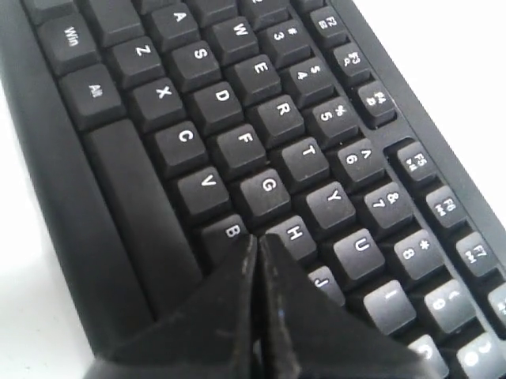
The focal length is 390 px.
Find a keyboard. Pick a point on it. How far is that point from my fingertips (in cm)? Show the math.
Where the fingertips would meet: pixel (257, 282), depth ~ 12.0 cm
Keyboard: pixel (238, 103), depth ~ 14.4 cm
Forward = object depth - fingertip depth = 14.4 - 12.0 = 2.4 cm
Right of the fingertips ~ -0.7 cm
Down from the fingertips ~ -5.9 cm
Distance = sqrt(forward**2 + right**2 + down**2) = sqrt(2.4**2 + (-0.7)**2 + (-5.9)**2) = 6.4 cm
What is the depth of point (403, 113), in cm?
15.4
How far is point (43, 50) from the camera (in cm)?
14.6
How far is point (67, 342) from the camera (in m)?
0.13
